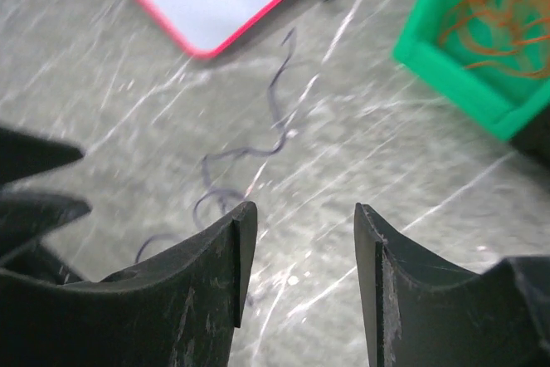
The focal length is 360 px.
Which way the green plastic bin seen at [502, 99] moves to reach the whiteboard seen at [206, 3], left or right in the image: left.
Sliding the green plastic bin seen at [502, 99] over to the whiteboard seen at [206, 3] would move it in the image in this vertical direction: up.
